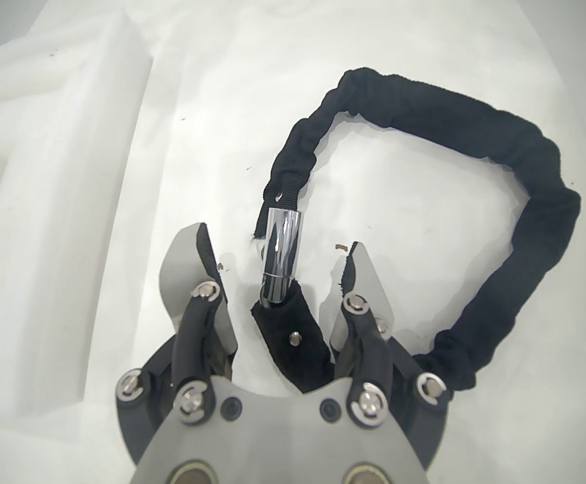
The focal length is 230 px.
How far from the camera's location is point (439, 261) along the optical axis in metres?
0.148

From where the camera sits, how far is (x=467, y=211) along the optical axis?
156 mm

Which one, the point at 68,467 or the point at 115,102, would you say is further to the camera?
the point at 115,102

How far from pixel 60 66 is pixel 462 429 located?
40.2 centimetres

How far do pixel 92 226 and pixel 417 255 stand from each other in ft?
0.722

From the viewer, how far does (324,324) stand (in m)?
0.140

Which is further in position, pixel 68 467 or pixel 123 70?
pixel 123 70

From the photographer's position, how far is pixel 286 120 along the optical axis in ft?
0.609

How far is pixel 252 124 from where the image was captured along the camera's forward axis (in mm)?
186

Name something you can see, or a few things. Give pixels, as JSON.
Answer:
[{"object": "chain lock", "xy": [471, 125]}]

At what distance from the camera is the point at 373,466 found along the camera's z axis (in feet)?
0.161

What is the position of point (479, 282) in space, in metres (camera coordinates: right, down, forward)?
(0.115, 0.025, 0.143)

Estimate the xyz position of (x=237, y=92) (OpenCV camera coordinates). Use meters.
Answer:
(-0.048, -0.129, 0.197)

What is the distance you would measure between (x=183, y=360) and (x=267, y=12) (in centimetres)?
31.3

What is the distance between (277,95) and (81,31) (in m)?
0.188

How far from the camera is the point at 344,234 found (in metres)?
0.156

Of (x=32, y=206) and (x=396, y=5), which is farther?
(x=396, y=5)

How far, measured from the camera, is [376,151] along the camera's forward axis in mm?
172
